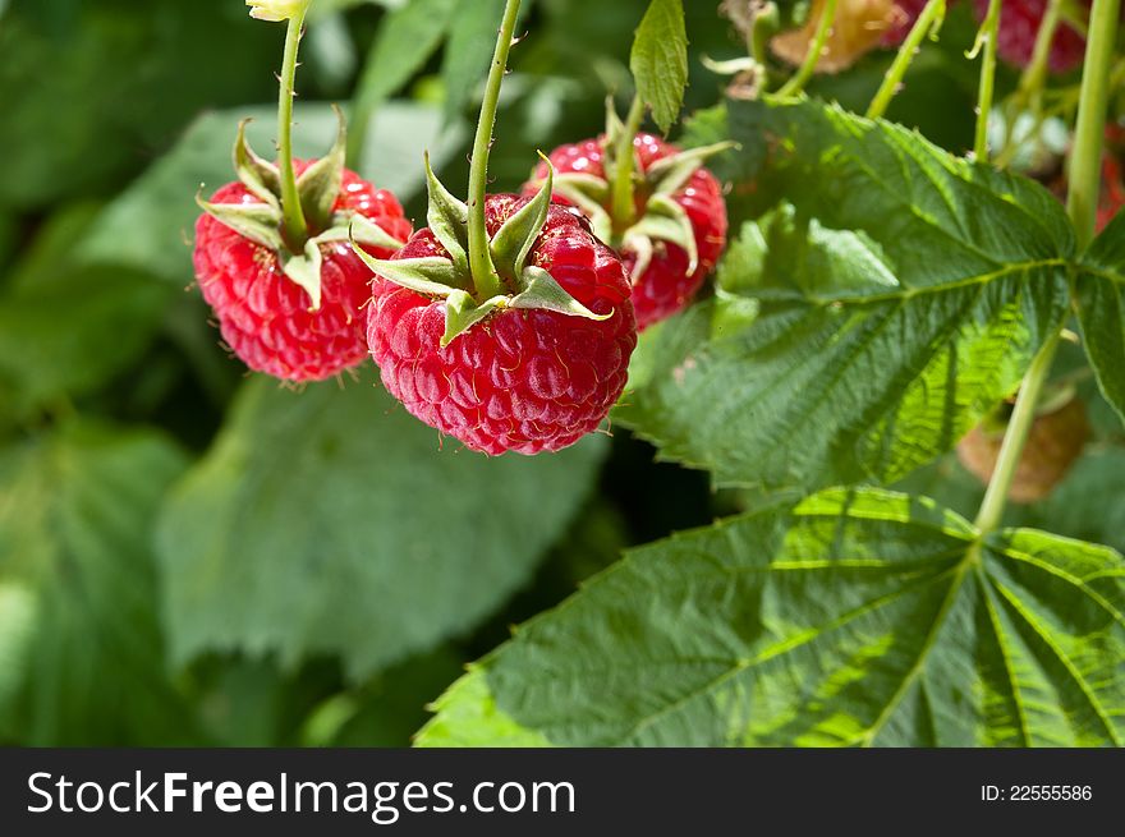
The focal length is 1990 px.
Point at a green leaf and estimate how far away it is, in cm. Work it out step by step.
Location: (855, 309)
Edge pixels: (664, 455), (1024, 179)
Span in the image = √((1024 - 664)² + (455 - 179)²) = 454 px
Physical span ≈ 3.9 cm
Distance from the camera = focal length × physical span / span in the image = 1990 × 3.9 / 454 = 17.1 cm
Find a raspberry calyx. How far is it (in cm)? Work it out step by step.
Location: (462, 272)
Edge pixels: (352, 244), (610, 313)
Span in the image = √((610 - 352)² + (313 - 244)²) = 267 px
Physical span ≈ 2.0 cm
Distance from the camera = focal length × physical span / span in the image = 1990 × 2.0 / 267 = 14.9 cm
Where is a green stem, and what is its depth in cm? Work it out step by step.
Location: (285, 139)
Edge pixels: (290, 19), (290, 249)
Span in the image = 249 - 19 = 230 px
Physical span ≈ 1.8 cm
Distance from the camera = focal length × physical span / span in the image = 1990 × 1.8 / 230 = 15.6 cm
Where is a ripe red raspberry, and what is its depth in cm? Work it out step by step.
Location: (510, 346)
Edge pixels: (382, 377), (633, 318)
Span in the image = √((633 - 382)² + (377 - 318)²) = 258 px
Physical span ≈ 2.0 cm
Distance from the camera = focal length × physical span / span in the image = 1990 × 2.0 / 258 = 15.4 cm
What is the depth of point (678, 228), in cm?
16.6
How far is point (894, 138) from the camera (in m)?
0.17
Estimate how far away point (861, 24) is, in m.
0.19
